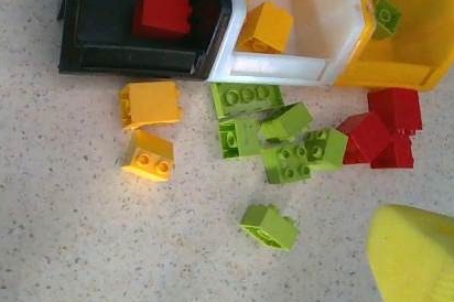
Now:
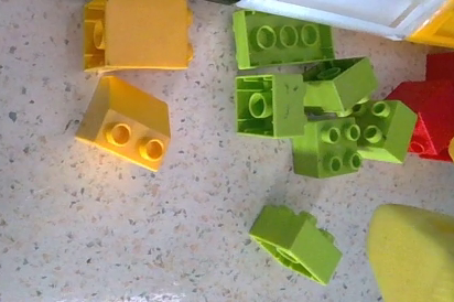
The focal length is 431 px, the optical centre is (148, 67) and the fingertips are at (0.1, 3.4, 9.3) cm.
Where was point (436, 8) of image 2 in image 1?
[343, 64]
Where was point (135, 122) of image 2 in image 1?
[151, 153]
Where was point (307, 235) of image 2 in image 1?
[272, 218]
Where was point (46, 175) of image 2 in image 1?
[107, 190]
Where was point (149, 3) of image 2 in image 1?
[153, 87]
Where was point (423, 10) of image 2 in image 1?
[334, 67]
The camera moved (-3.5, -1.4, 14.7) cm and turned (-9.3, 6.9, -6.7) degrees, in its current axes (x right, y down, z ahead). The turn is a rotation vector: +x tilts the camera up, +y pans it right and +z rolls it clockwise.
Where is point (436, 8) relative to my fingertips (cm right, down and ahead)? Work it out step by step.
Match in image 1: (343, 64)
Lens distortion: small
With the camera's turn undone = (343, 64) rotated by (9.3, -6.9, 6.7) degrees = (288, 14)
Shift in x = 288 - 436 = -148 px
Pixels from centre = 288 - 148 = 140 px
Depth = (focal length × move right - pixels from centre × move ahead) / shift = (431 × (-3.5) - 140 × 14.7) / (-148) = (-1508.5 - 2058) / (-148) = -3566.5 / (-148) = 24.1 cm
Right of the camera ≈ 16.4 cm
Down from the camera ≈ -3.4 cm
Offset = (right, down, depth) - fingertips = (16.4, -3.4, 24.1) - (0.1, 3.4, 9.3) = (16.3, -6.8, 14.8) cm
Is that point where the fingertips would close? no
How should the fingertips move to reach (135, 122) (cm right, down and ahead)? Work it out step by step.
Match in image 1: (151, 153)
Lens distortion: small
With the camera's turn undone = (151, 153) rotated by (9.3, -6.9, 6.7) degrees = (93, 79)
Shift in y = 79 - 122 = -43 px
Pixels from centre = 79 - 67 = 12 px
Depth = (focal length × move down - pixels from centre × move ahead) / shift = (431 × (-1.4) - 12 × 14.7) / (-43) = (-603.4 - 176.4) / (-43) = -779.8 / (-43) = 18.1 cm
Right of the camera = (x - centre x) × depth / focal length = (135 - 148) × 18.1 / 431 = -0.5 cm
Down from the camera = (y - centre y) × depth / focal length = (122 - 67) × 18.1 / 431 = 2.3 cm
Offset = (right, down, depth) - fingertips = (-0.5, 2.3, 18.1) - (0.1, 3.4, 9.3) = (-0.6, -1.1, 8.8) cm
Is that point where the fingertips would close? no
